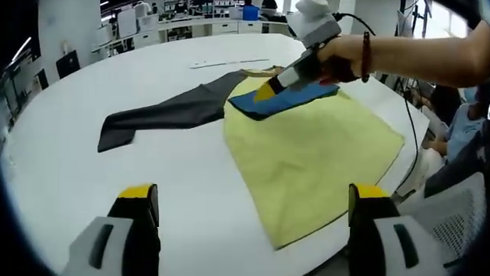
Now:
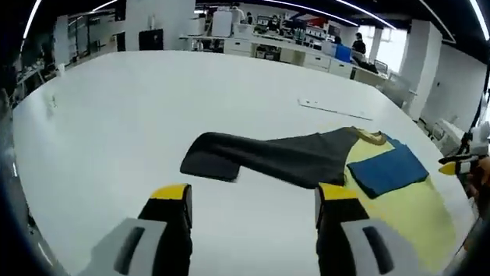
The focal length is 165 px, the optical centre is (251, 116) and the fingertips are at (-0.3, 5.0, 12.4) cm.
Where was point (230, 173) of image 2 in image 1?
[127, 138]
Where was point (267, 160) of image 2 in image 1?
[154, 118]
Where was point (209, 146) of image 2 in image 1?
[111, 125]
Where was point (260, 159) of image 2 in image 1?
[148, 119]
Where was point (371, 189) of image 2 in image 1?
[253, 112]
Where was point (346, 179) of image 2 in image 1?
[225, 111]
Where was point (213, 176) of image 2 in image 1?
[117, 145]
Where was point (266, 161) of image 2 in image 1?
[152, 119]
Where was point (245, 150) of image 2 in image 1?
[137, 117]
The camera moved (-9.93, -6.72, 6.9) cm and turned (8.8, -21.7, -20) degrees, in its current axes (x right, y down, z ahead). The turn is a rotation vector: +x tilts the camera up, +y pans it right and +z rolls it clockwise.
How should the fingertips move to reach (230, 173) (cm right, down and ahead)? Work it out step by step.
Same point in image 1: (127, 138)
Lens distortion: too large to triangulate
Estimated depth ≈ 23.6 cm
Right of the camera ≈ -3.2 cm
Down from the camera ≈ 8.5 cm
From the fingertips = (right, down, depth) − fingertips = (-3.2, 8.5, 23.6) − (-0.3, 5.0, 12.4) = (-2.9, 3.5, 11.2) cm
Is that point where the fingertips would close? no
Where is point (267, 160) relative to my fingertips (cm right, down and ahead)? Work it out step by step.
Same point in image 1: (154, 118)
Lens distortion: too large to triangulate
Estimated depth ≈ 26.5 cm
Right of the camera ≈ 2.7 cm
Down from the camera ≈ 7.2 cm
From the fingertips = (right, down, depth) − fingertips = (2.7, 7.2, 26.5) − (-0.3, 5.0, 12.4) = (3.0, 2.2, 14.1) cm
Is that point where the fingertips would close? no
